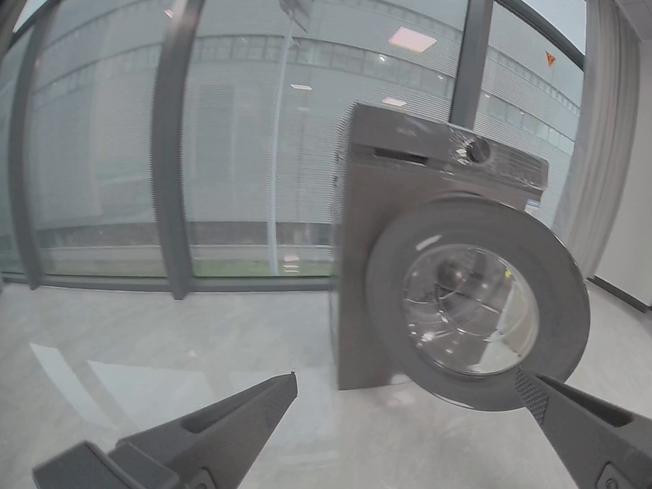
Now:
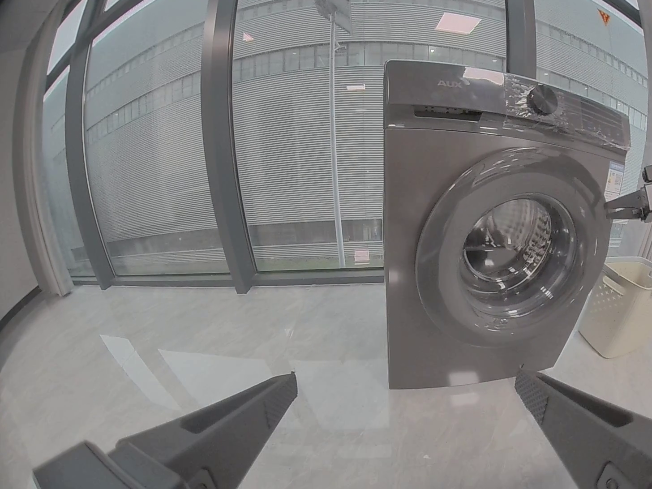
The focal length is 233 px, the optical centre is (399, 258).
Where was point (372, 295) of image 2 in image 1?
[313, 303]
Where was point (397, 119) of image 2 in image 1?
[359, 157]
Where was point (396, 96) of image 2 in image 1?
[360, 136]
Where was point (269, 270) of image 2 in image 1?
[206, 275]
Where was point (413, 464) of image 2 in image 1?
[367, 455]
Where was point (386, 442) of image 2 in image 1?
[341, 438]
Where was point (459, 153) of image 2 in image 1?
[406, 190]
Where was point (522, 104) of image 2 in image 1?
[462, 153]
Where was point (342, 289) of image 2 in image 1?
[282, 296]
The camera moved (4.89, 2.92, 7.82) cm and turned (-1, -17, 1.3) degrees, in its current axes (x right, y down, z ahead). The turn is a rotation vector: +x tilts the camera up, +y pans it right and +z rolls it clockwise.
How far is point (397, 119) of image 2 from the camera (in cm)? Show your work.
In image 1: (359, 157)
Lens distortion: too large to triangulate
Depth by eye ≈ 35.2 cm
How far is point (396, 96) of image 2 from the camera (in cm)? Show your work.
In image 1: (360, 136)
Lens distortion: too large to triangulate
Depth by eye ≈ 32.9 cm
